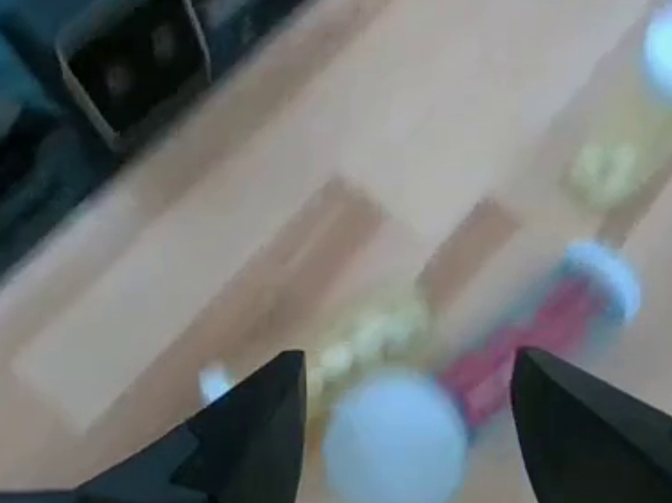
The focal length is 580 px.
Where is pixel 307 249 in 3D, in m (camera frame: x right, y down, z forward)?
(-0.009, 0.000, 0.186)

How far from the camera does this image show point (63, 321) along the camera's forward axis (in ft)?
0.59

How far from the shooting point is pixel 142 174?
0.20 m

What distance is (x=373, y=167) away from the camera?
0.20 m

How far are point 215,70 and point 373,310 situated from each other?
101 mm

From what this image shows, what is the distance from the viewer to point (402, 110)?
0.20 meters

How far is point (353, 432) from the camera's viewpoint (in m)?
0.10

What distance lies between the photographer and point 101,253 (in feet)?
0.62

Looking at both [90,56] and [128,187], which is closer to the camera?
[90,56]

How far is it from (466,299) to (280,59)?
0.11 meters

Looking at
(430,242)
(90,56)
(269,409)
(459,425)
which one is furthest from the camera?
(430,242)

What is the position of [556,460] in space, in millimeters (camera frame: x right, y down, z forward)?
(33, 31, 84)

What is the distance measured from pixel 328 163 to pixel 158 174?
0.06 metres

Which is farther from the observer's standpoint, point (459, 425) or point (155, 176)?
point (155, 176)

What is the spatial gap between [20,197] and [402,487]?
0.527 feet

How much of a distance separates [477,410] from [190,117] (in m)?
0.14

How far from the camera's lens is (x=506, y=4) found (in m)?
0.22

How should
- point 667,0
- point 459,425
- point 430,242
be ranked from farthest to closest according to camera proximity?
point 667,0, point 430,242, point 459,425

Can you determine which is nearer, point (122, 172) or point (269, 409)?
point (269, 409)

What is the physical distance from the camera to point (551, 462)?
8.6 cm

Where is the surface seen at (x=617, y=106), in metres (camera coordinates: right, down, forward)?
(0.098, -0.051, 0.202)

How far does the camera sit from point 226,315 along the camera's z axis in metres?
0.18

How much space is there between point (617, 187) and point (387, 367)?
94 millimetres
